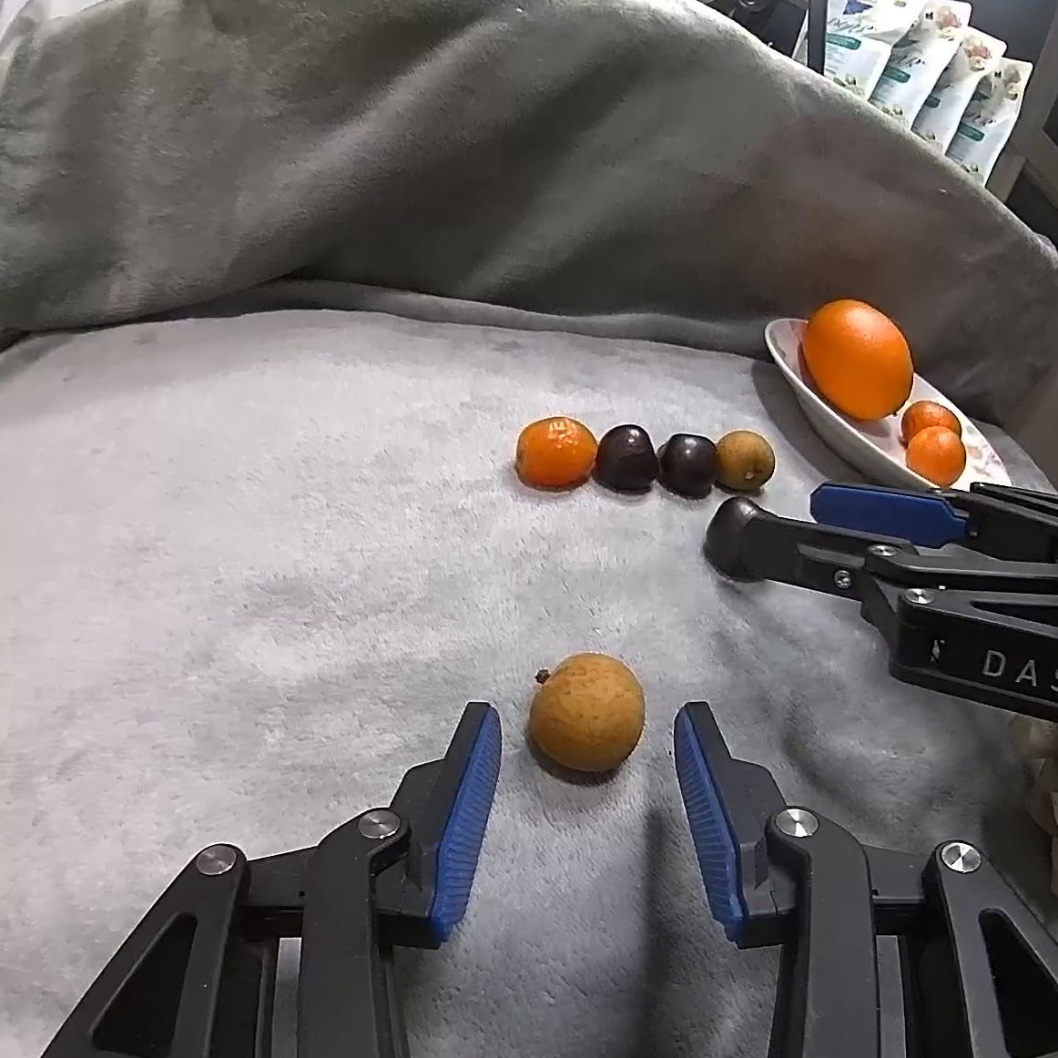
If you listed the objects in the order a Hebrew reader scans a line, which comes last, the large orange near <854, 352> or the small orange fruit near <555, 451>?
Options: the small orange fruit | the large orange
the small orange fruit
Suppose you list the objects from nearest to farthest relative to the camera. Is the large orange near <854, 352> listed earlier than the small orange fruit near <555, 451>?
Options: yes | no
no
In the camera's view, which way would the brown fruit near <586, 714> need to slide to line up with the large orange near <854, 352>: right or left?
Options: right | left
right
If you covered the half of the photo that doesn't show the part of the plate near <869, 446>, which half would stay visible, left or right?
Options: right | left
right
